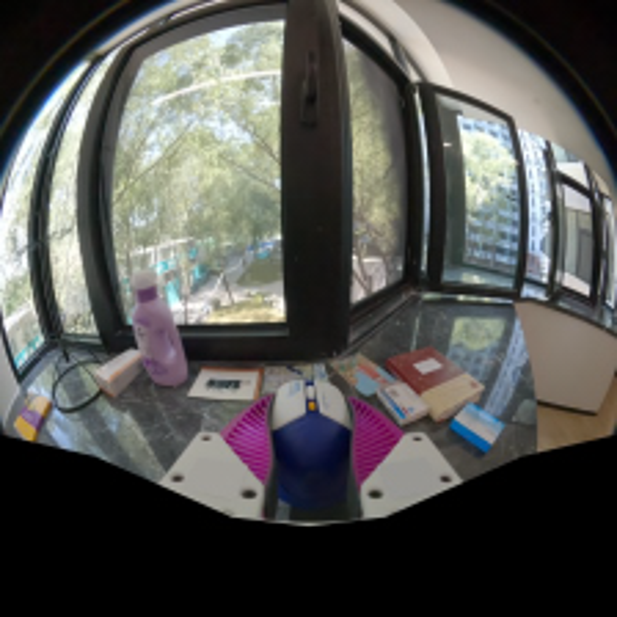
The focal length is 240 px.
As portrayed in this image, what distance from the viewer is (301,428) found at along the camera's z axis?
0.374ft

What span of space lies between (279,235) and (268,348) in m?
0.274

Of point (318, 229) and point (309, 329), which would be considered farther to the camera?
point (309, 329)

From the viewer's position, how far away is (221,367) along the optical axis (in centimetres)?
56.6

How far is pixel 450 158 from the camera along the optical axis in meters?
0.828

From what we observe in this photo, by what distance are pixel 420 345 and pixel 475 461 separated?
420 millimetres

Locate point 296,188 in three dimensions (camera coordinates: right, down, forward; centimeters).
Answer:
(-2.5, -23.6, 43.7)

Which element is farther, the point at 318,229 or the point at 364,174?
the point at 364,174

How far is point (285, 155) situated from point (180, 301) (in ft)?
1.475

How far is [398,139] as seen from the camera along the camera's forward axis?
802mm

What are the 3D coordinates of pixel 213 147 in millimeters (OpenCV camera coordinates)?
(-230, -387, 451)

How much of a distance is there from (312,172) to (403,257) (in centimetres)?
74.4

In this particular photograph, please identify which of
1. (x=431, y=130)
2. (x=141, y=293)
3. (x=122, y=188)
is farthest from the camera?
(x=431, y=130)

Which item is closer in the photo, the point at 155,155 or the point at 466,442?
the point at 466,442

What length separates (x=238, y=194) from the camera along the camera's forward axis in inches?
19.87

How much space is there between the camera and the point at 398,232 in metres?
0.940

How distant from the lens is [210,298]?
589 mm

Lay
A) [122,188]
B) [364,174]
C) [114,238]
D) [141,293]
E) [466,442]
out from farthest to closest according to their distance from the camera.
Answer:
1. [364,174]
2. [114,238]
3. [122,188]
4. [141,293]
5. [466,442]

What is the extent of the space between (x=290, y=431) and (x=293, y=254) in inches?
16.56

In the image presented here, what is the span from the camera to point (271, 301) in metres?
0.602

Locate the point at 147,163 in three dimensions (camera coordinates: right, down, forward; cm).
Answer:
(-42.7, -38.0, 43.4)

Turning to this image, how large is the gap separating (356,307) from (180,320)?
21.27 inches

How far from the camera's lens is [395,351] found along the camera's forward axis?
0.636 meters
